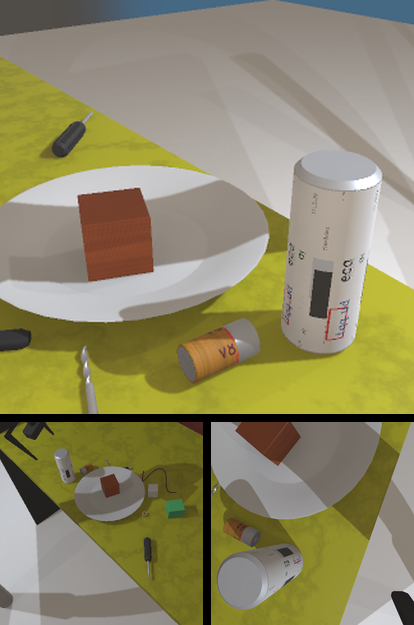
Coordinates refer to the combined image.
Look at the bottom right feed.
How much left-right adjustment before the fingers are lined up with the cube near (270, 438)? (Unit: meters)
left: 0.037 meters

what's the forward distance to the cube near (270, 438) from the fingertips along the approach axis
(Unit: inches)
approximately 8.9 inches

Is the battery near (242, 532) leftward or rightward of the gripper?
left

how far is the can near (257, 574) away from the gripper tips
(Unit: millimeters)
approximately 110 millimeters

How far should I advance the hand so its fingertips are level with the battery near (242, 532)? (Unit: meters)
approximately 0.214 meters

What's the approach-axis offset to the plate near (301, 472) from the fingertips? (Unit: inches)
approximately 10.0 inches

